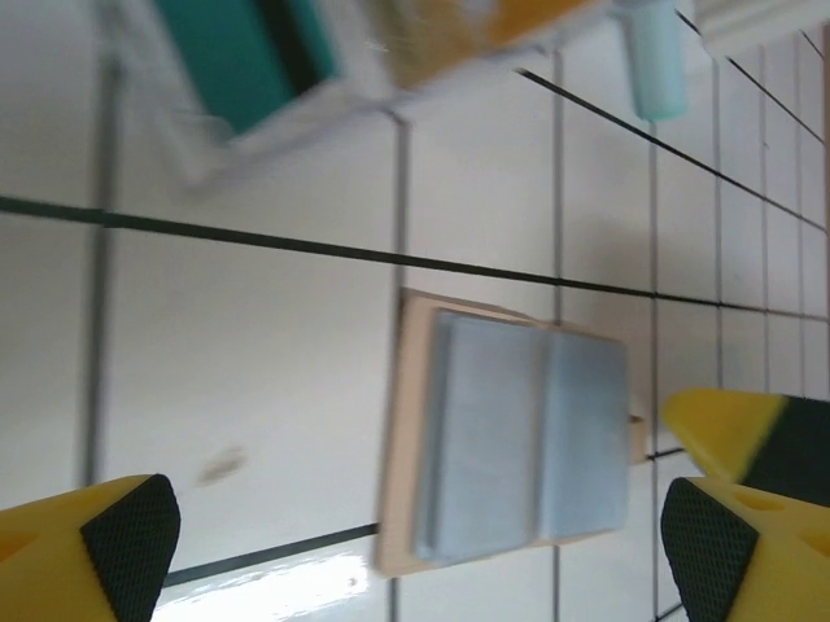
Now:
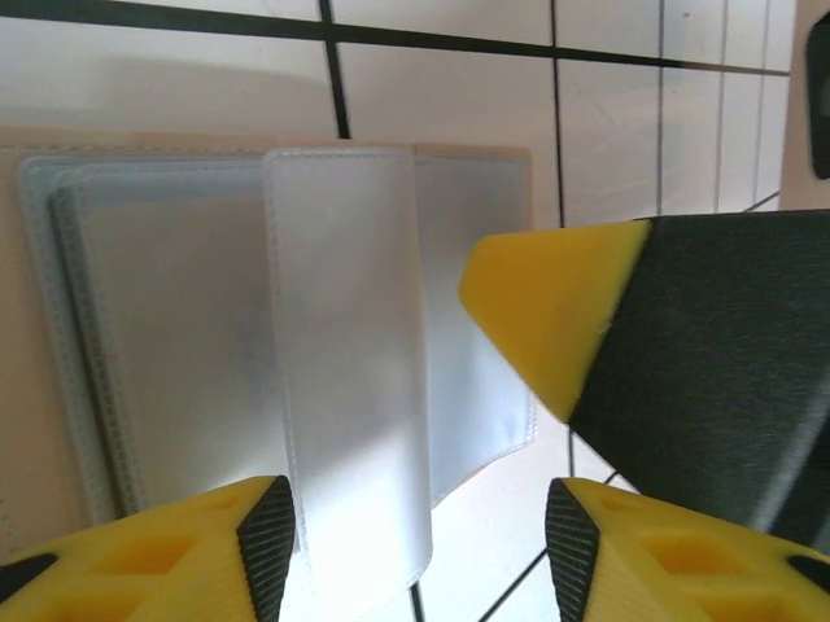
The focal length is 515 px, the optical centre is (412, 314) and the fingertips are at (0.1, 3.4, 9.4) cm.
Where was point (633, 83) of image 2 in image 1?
[701, 314]
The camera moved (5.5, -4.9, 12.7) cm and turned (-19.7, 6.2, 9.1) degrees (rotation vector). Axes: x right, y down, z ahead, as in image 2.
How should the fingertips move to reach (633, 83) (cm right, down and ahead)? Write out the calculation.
Same point in image 1: (701, 314)
Lens distortion: small
Without the rotation = (701, 314) rotated by (19.7, -6.2, -9.1) degrees = (632, 91)
Parallax in y = 91 − 83 = 8 px, too small to triangulate
Depth ≈ 22.9 cm
Right of the camera = (x − centre x) × depth ÷ focal length = (633 − 412) × 22.9 ÷ 515 = 9.8 cm
Down from the camera = (y − centre y) × depth ÷ focal length = (83 − 314) × 22.9 ÷ 515 = -10.3 cm
From the fingertips = (right, down, depth) − fingertips = (9.8, -10.3, 22.9) − (0.1, 3.4, 9.4) = (9.7, -13.7, 13.5) cm
Between the fingers? no
